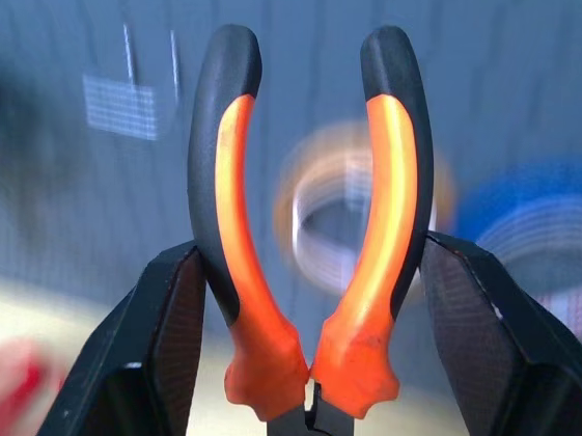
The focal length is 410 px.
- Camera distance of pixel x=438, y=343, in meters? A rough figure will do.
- About 0.09 meters.
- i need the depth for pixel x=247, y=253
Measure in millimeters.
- Maybe 88 millimeters.
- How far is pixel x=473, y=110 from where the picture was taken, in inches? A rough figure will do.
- Around 8 inches.
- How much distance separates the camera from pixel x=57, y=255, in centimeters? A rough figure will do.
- I'd estimate 36 centimeters.
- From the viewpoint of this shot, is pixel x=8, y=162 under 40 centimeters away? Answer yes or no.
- Yes
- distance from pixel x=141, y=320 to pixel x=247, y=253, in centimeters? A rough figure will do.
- approx 3 centimeters
